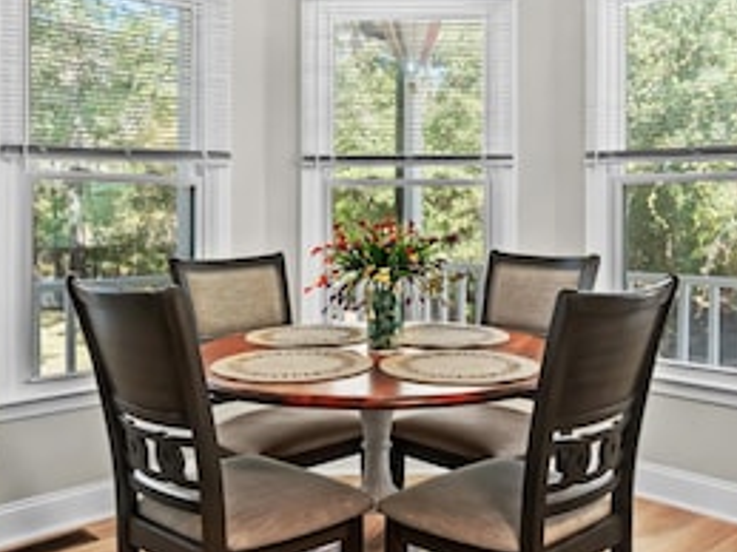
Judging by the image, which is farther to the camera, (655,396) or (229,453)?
(655,396)

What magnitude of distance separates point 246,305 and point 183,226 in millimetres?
561

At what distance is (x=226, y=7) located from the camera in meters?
3.45

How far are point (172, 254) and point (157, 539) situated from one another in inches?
63.3

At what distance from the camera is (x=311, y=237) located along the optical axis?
11.9 ft

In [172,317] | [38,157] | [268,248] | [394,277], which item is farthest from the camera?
[268,248]

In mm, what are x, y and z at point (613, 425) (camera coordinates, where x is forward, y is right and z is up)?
(1919, 549, -328)

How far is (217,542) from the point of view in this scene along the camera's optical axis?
6.10 ft

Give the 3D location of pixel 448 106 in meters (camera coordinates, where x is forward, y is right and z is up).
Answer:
(3.57, 0.34, 0.72)

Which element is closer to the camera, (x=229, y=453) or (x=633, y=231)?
(x=229, y=453)

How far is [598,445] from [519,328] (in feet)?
3.64

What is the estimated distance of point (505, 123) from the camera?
3517 millimetres

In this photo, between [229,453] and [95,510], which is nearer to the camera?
[229,453]

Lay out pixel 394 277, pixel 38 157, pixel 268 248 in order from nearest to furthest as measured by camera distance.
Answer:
pixel 394 277 < pixel 38 157 < pixel 268 248

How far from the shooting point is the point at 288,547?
199 cm

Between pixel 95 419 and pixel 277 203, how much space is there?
1097 millimetres

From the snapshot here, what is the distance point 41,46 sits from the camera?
3.06 m

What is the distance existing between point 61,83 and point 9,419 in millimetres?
1183

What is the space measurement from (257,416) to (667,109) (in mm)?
1899

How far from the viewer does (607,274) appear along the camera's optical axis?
11.2 ft

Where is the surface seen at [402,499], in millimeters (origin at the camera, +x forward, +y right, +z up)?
(2058, 86, -516)

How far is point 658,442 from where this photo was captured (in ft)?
11.1

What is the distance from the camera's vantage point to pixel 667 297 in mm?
1896
